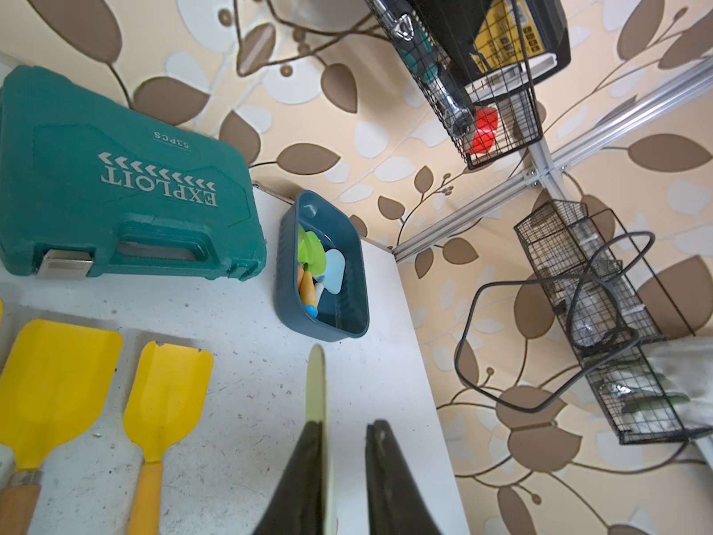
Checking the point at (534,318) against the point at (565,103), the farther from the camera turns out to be the point at (534,318).
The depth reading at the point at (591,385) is 48.5 cm.
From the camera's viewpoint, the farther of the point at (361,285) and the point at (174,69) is the point at (361,285).
